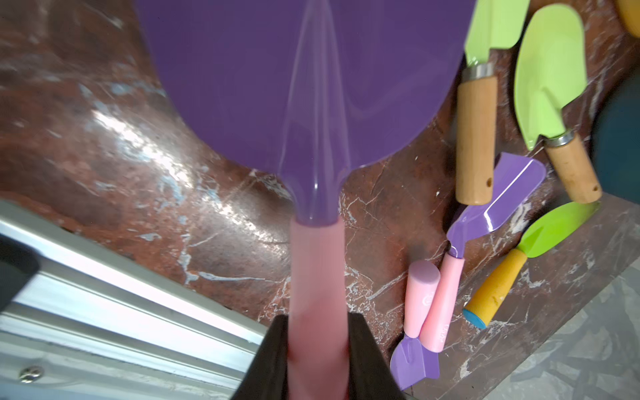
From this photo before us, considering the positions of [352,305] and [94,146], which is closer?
[94,146]

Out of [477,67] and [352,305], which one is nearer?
[477,67]

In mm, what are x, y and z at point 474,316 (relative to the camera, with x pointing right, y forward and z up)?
(173, 249, -122)

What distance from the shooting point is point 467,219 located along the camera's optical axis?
0.215 metres

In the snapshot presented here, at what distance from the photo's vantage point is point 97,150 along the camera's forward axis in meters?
0.106

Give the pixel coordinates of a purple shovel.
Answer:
(304, 87)

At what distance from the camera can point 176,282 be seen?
145 millimetres

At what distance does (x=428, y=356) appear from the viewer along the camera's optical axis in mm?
286

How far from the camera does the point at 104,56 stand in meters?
0.095

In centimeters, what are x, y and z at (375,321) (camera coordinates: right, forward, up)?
(6.1, 24.3, -12.4)

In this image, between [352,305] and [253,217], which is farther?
[352,305]

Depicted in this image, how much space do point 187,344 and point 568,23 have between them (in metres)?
0.359

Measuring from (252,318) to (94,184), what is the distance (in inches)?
5.17

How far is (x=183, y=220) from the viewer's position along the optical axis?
13.2cm

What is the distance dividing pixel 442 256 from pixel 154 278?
25.4 cm

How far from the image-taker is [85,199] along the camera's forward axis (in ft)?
0.367

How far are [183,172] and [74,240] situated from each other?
64 mm

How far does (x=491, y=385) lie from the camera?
19.56 inches
